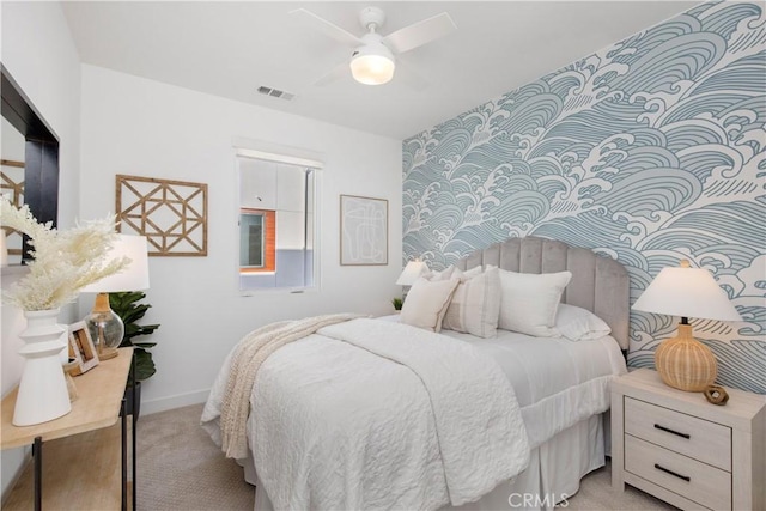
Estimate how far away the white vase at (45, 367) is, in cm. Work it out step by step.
Opposite edges: (42, 310), (42, 423)
Physical size ≈ 32.1 cm
Size in pixels = 423 - 310 = 113 px
Focal length ≈ 350 px
Distance from the camera = focal length × physical size / size in pixels = 350 × 32.1 / 113 = 99.4 cm
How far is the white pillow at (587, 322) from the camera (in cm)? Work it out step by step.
Opposite edges: (556, 319), (610, 333)
Physical size ≈ 36.0 cm
Size in pixels = √((610 - 556)² + (333 - 319)²) = 56 px
Distance from the camera = focal length × physical size / size in pixels = 350 × 36.0 / 56 = 225.0 cm
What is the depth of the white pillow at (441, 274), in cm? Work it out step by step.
Opposite edges: (422, 277), (459, 268)
Physical size ≈ 28.2 cm
Size in pixels = √((459 - 422)² + (277 - 268)²) = 38 px
Distance from the camera = focal length × physical size / size in pixels = 350 × 28.2 / 38 = 259.7 cm
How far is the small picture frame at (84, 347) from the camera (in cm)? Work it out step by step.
Opposite edges: (77, 321), (86, 372)
Physical size ≈ 21.5 cm
Size in pixels = √((86 - 77)² + (372 - 321)²) = 52 px
Distance from the camera = focal length × physical size / size in pixels = 350 × 21.5 / 52 = 144.7 cm
